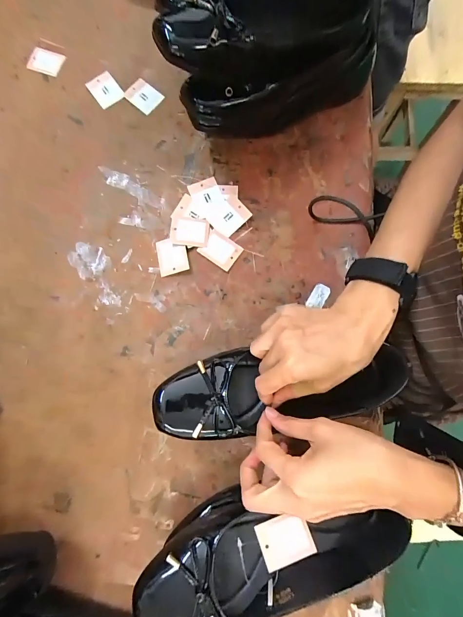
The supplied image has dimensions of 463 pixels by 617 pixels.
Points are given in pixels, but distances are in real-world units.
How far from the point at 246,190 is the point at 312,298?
0.575 feet

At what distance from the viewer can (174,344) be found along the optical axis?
0.381m

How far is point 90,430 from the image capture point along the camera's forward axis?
361 mm

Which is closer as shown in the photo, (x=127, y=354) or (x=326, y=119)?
(x=127, y=354)

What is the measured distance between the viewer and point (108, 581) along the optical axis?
0.326 m

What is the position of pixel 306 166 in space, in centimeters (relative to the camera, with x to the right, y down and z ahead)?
(10.6, -20.0, 42.7)

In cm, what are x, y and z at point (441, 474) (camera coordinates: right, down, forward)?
(15.4, 12.2, 22.3)

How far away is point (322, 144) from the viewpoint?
0.436 m

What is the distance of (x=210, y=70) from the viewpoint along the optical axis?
0.304m

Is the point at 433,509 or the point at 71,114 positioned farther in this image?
the point at 71,114

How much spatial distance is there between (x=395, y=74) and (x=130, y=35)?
487 millimetres

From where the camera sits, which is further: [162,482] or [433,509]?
[162,482]

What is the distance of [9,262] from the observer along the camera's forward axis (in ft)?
1.332

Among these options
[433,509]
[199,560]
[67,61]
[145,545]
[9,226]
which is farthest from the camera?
[67,61]

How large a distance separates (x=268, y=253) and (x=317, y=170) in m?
0.138

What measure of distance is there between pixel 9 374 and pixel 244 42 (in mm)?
451

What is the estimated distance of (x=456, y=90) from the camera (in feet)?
2.308

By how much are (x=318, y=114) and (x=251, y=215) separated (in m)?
0.189

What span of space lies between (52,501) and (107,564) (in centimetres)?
9.1

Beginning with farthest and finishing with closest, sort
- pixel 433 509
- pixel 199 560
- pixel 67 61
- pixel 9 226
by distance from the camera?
pixel 67 61 > pixel 9 226 > pixel 199 560 > pixel 433 509

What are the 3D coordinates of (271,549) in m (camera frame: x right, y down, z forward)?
(0.038, 0.233, 0.293)

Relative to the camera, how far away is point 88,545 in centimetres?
33.8

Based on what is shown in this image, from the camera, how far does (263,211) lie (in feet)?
1.364
